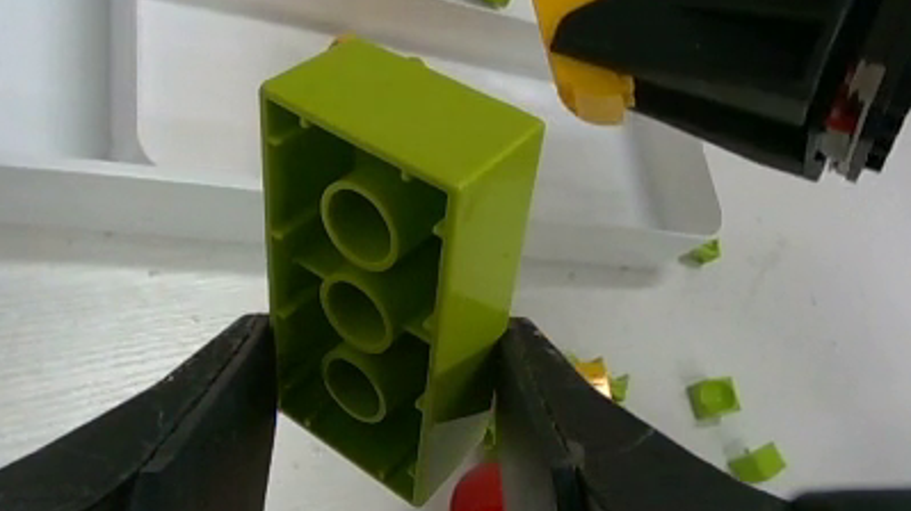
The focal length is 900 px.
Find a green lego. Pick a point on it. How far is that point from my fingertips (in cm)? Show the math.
Where the fingertips would meet: pixel (399, 336), depth ≈ 14.9 cm
Green lego: pixel (396, 169), depth ≈ 11.2 cm
Forward = object depth − fingertip depth = 11.2 − 14.9 = -3.7 cm
Right of the fingertips ≈ 0.1 cm
Down from the fingertips ≈ -2.5 cm
Distance = √(forward² + right² + down²) = √((-3.7)² + 0.1² + (-2.5)²) = 4.5 cm
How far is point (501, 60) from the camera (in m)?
0.419
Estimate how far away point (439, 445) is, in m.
0.135
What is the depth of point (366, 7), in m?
0.372
